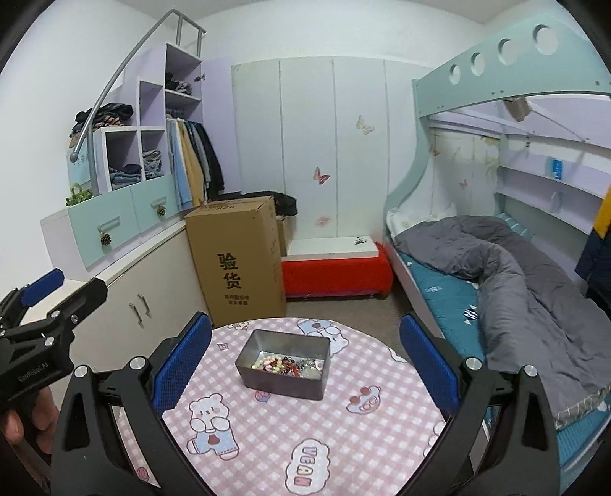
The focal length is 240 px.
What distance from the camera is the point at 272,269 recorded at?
1243 millimetres

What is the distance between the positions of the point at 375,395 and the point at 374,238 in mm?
1622

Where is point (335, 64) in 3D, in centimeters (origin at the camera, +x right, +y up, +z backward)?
(22.3, 135.7, -133.6)

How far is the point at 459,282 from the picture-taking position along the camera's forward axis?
104.6cm

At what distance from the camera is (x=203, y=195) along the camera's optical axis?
135.9 centimetres

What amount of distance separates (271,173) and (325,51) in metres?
1.070

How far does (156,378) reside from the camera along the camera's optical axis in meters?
0.059

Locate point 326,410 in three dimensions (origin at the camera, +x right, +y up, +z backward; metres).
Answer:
(0.034, -0.258, -0.310)

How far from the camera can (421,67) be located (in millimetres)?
1261

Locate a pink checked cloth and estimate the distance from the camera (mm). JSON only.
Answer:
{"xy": [267, 427], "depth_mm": 283}

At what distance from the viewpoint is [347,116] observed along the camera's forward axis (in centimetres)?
149.7

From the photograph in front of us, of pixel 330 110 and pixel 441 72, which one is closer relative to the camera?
pixel 441 72

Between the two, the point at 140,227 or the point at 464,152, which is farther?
the point at 464,152

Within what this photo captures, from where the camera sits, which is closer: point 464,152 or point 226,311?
point 226,311

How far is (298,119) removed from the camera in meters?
1.534

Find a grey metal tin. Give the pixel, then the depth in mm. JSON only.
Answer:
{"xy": [283, 377], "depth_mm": 315}

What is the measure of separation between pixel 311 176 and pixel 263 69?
94.1 centimetres

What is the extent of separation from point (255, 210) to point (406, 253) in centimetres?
95.2

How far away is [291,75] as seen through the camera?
139.3 centimetres
